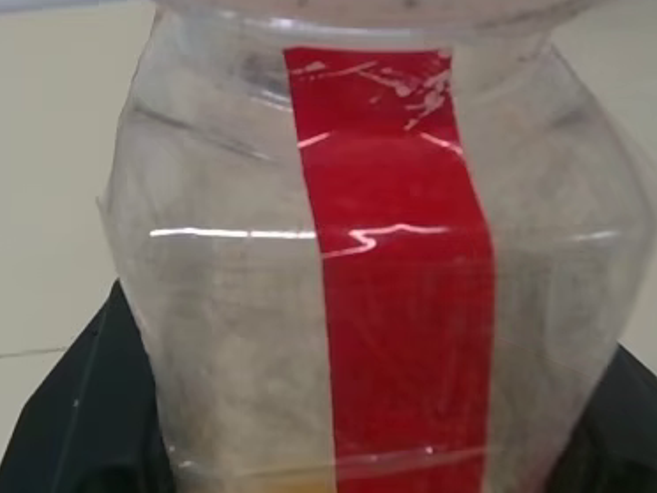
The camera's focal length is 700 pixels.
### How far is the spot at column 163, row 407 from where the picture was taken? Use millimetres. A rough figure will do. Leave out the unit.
65

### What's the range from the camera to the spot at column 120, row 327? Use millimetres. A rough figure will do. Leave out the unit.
71

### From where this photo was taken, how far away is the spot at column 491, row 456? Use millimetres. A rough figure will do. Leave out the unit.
66

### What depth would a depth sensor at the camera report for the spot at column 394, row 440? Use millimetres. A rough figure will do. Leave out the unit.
63

